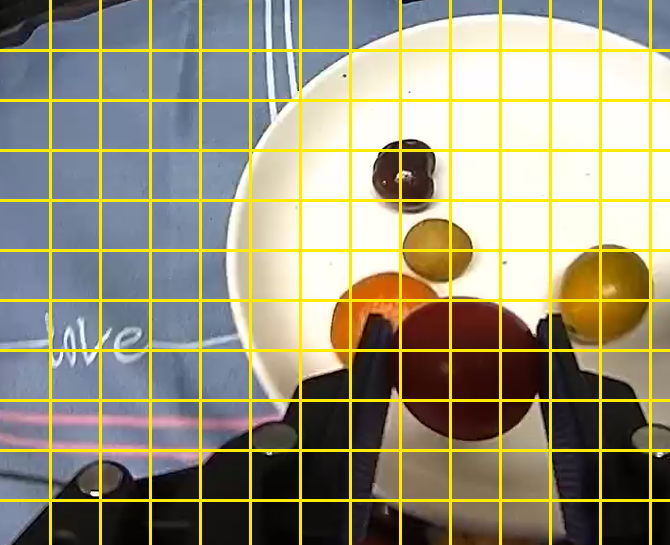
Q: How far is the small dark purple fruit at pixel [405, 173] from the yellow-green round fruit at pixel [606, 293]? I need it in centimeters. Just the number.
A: 10.2
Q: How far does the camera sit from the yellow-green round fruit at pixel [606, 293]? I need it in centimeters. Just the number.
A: 20.3
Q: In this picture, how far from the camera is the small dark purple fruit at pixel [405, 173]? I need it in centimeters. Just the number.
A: 25.5
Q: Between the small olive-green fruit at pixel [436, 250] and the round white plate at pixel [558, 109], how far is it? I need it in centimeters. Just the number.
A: 11.3
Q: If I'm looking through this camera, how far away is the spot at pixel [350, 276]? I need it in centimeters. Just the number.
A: 25.8
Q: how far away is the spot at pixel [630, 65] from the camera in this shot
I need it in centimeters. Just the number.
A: 26.5
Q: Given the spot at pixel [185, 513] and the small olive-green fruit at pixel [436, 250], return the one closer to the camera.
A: spot at pixel [185, 513]
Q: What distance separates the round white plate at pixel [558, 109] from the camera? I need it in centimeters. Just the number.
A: 27.9
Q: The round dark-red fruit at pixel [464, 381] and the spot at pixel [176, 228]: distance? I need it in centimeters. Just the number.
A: 21.2
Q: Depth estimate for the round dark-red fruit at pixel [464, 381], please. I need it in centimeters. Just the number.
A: 11.0
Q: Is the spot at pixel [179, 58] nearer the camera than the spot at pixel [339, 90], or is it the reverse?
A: spot at pixel [339, 90]
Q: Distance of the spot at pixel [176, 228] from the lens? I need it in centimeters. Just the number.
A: 28.9
